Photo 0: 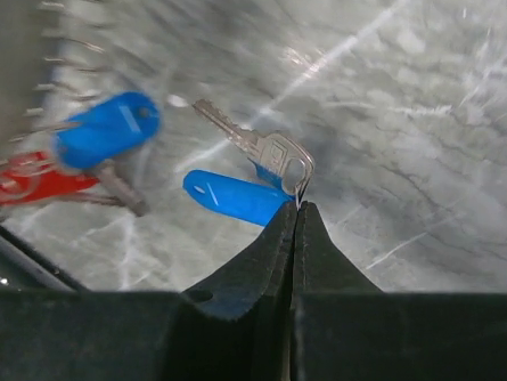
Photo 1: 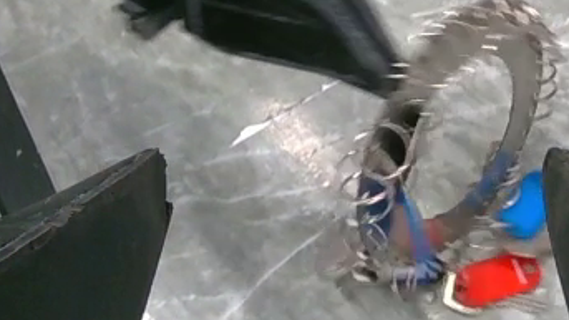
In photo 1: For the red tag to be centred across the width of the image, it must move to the left.
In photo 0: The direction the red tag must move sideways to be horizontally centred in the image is right.
